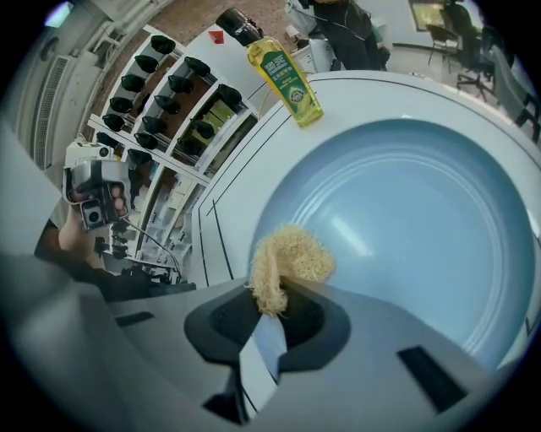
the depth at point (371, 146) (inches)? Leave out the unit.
4

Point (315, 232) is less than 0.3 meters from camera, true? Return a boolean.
true

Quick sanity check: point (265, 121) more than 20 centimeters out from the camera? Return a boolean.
true

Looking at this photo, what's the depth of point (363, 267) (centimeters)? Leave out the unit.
9

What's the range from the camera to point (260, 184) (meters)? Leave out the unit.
0.21

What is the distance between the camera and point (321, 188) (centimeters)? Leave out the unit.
13

